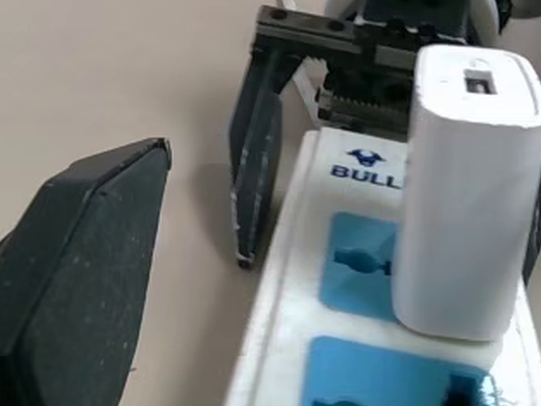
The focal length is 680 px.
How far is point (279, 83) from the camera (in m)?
0.226
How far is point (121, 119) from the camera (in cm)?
26.3
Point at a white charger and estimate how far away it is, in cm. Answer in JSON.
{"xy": [480, 126], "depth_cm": 11.2}
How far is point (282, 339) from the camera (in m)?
0.126
